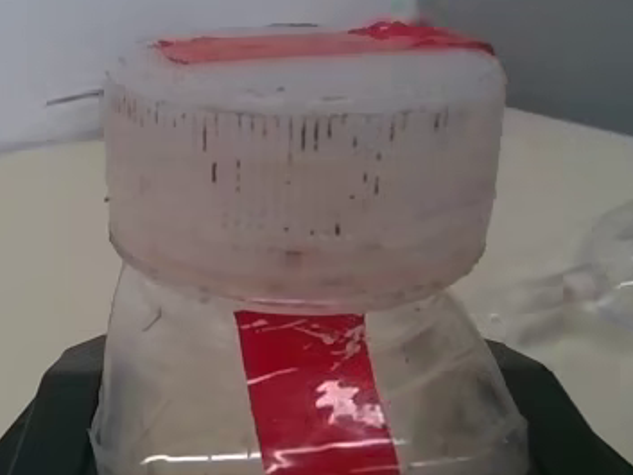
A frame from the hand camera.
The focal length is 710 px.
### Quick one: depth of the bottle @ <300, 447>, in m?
0.059 metres

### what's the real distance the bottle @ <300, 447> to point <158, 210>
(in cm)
2.4 centimetres

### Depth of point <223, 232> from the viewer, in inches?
2.4 inches

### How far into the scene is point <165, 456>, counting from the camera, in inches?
2.3 inches

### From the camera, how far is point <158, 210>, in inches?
2.4 inches

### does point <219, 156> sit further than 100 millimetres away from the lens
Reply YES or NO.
NO

